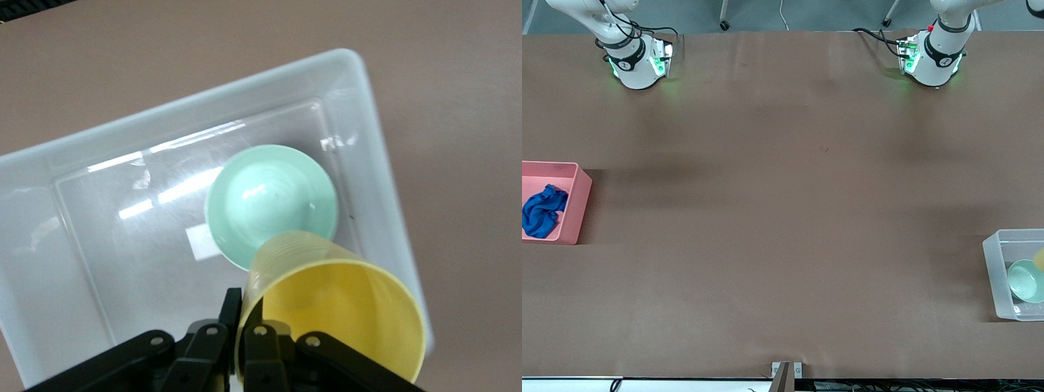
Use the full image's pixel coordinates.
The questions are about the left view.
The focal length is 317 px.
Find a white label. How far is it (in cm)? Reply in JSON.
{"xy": [200, 242], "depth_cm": 33.9}
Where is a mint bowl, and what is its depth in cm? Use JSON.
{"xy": [271, 202], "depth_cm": 33.3}
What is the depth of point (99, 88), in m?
0.323
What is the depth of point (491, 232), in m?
0.333
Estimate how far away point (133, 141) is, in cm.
29.4
